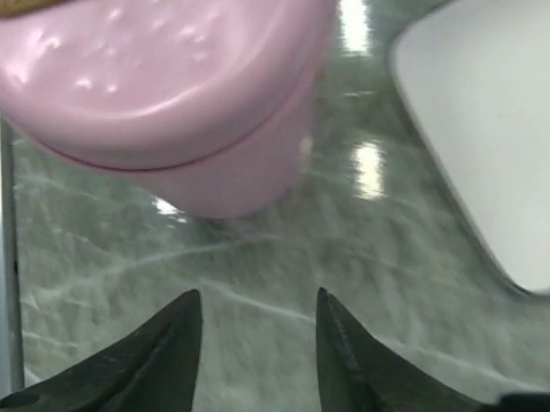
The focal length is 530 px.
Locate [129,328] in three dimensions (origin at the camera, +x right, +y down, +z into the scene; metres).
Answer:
(-0.081, 0.068, 0.291)

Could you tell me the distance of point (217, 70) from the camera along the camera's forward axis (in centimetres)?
13.3

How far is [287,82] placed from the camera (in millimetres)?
145

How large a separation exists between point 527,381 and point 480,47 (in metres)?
0.18

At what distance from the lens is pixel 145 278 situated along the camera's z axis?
294mm

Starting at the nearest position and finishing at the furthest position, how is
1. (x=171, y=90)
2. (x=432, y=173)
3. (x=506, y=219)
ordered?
(x=171, y=90) → (x=506, y=219) → (x=432, y=173)

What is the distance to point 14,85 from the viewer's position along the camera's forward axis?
0.443 feet

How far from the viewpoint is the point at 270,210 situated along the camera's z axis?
0.29m

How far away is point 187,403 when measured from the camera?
0.12 m

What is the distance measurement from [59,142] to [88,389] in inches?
3.12

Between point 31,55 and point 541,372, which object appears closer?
point 31,55

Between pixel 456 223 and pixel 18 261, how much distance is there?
24.7 centimetres

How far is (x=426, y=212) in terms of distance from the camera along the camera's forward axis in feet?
0.95

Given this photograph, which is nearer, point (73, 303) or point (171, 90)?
point (171, 90)

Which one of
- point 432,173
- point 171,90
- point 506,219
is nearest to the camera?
point 171,90

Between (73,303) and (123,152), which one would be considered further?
(73,303)

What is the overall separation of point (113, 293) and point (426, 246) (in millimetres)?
175

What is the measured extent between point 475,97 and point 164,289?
198 millimetres

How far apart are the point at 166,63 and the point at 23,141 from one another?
209 millimetres

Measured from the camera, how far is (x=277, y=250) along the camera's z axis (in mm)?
292

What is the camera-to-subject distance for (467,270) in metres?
0.29

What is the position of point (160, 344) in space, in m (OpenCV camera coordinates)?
(-0.022, 0.027, 0.100)

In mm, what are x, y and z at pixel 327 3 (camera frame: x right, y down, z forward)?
(14, -56, 149)
